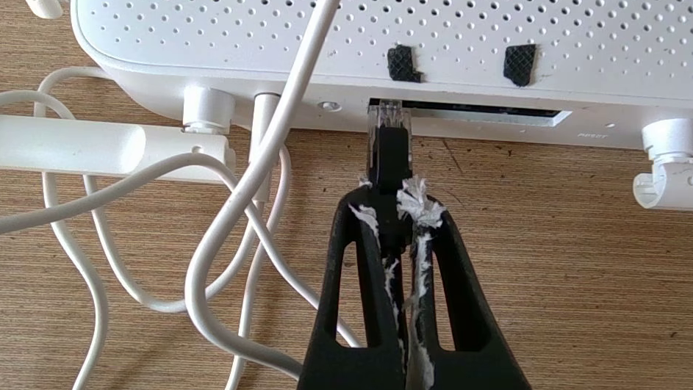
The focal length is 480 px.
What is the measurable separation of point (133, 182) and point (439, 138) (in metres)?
0.099

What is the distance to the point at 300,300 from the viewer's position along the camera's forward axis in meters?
0.153

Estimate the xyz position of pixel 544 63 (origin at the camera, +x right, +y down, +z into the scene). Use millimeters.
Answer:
(54, -36, 132)

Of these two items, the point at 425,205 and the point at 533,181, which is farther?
the point at 533,181

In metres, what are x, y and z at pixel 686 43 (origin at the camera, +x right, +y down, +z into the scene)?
(0.094, -0.042, 0.133)

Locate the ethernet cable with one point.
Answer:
(387, 156)

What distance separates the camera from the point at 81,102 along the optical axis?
0.168 metres

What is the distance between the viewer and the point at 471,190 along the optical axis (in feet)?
0.534

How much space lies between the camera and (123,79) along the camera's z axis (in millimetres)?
138

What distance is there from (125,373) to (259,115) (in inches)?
3.60

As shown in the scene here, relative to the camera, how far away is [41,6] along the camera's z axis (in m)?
0.149

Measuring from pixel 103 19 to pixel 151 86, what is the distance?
2.0 cm

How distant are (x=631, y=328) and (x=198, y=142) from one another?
0.146 metres

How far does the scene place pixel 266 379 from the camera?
14.7 cm

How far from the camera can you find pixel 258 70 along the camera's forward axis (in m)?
0.131

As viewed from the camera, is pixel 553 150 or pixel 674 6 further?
pixel 553 150

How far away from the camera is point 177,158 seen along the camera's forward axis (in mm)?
130

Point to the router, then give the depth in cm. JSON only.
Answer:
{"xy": [437, 20], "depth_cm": 13.3}

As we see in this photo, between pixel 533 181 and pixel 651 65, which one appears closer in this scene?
pixel 651 65
